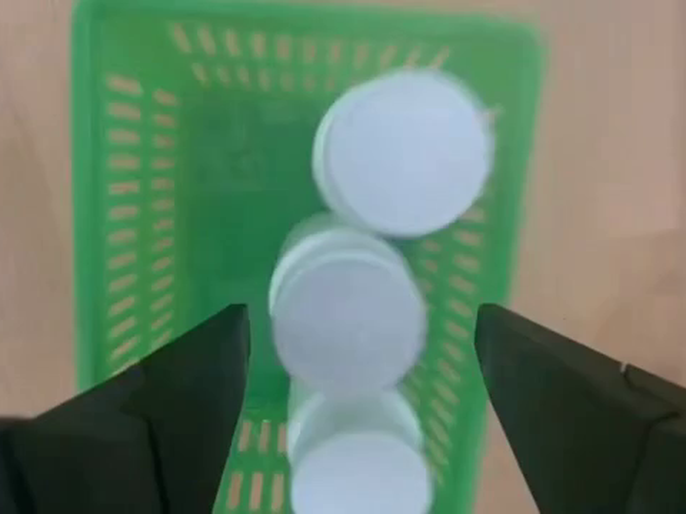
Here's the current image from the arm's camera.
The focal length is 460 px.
Can you tell how far point (176, 234) is from the camera? Answer in cm. Reply in plain English. Answer: I'd estimate 16.9 centimetres.
Quick one: depth of the green basket at (140, 86)? Answer in cm. Reply in plain English. Answer: Roughly 14.8 centimetres from the viewpoint.
Could you check if point (179, 396) is closer to the camera than 4.4 centimetres? Answer yes or no. Answer: no
Distance of the green basket at (140, 86) relative to point (39, 331)? Answer in cm. Reply in plain English. Answer: That's roughly 10.4 centimetres.
Check whether the distance from the camera to point (53, 153) exceeds 10 centimetres. Answer yes or no. Answer: yes
please estimate depth for point (562, 250)
Answer in cm. Reply in plain English. Answer: Roughly 18.3 centimetres.
How far is point (262, 172) from where the picture was taken? Answer in cm. Reply in plain English. Answer: Roughly 16.8 centimetres.
